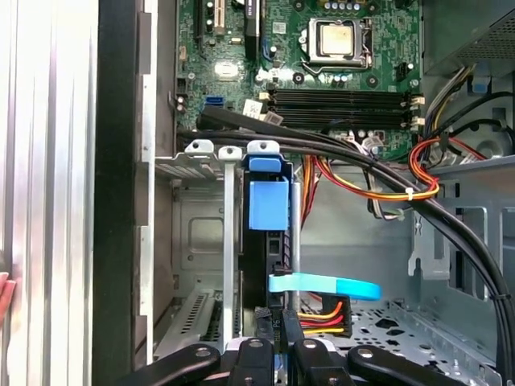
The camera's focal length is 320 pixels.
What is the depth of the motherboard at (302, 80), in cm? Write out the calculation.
True span ≈ 24.3 cm
Endpoints: (177, 80), (418, 80)
Apparent span = 418 − 177 = 241 px
Depth = focal length × true span / apparent span = 320 × 24.3 / 241 = 32.3 cm
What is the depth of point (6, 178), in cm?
31.9
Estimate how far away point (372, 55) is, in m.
0.320
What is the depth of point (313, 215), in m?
0.332
